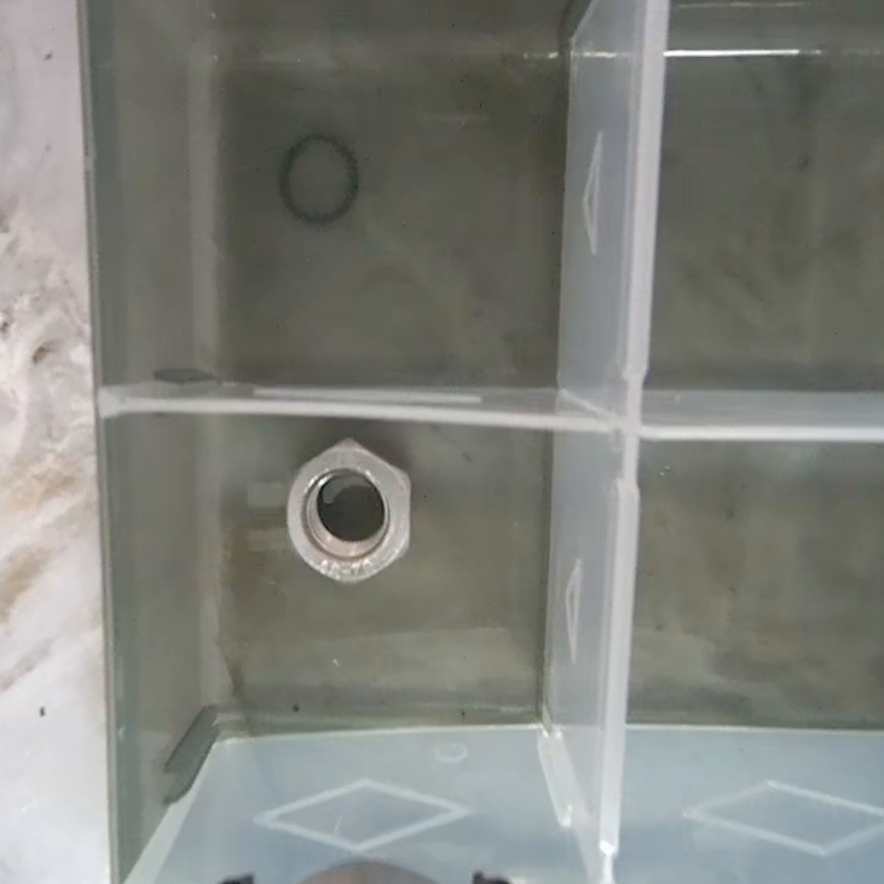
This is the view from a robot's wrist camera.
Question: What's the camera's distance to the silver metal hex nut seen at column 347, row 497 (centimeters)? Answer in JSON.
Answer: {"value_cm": 16.8}

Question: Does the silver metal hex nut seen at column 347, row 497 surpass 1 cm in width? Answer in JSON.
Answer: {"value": true}

